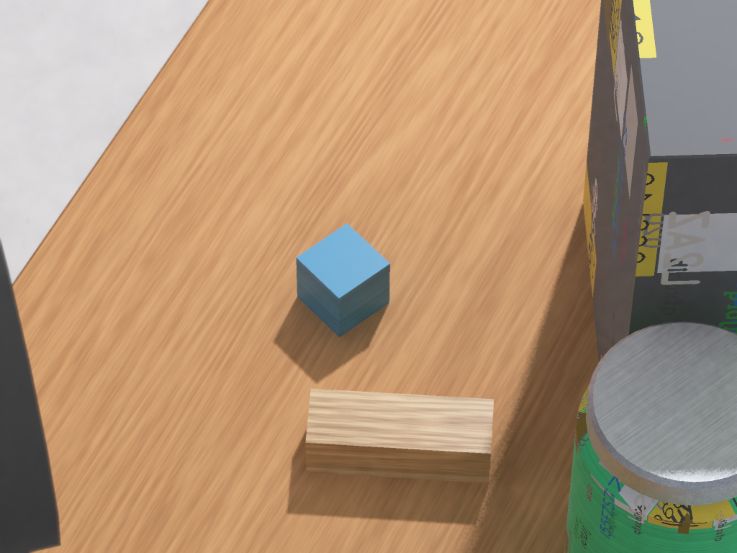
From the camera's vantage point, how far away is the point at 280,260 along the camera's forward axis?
57.09 inches

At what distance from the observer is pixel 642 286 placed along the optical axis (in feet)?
4.14

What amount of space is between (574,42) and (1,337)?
0.97 m

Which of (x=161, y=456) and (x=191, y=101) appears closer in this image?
(x=161, y=456)

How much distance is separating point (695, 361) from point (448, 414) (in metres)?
0.16

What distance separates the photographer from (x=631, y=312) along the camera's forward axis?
1.27 m

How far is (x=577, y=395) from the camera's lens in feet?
4.62

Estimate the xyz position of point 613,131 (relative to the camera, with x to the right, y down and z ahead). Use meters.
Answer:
(0.100, -0.059, 1.324)

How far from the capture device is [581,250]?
1454 millimetres

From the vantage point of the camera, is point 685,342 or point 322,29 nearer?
point 685,342

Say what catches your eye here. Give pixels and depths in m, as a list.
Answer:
- block (399, 435): 1.367 m

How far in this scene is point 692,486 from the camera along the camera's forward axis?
3.967ft

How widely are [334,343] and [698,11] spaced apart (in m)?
0.27

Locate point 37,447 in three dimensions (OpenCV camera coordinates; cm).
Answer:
(-5.9, 3.0, 57.9)

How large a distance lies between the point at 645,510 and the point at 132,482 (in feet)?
0.84

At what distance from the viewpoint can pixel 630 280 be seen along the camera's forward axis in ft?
4.18

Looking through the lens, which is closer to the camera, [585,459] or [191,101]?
[585,459]

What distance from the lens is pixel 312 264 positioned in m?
1.41
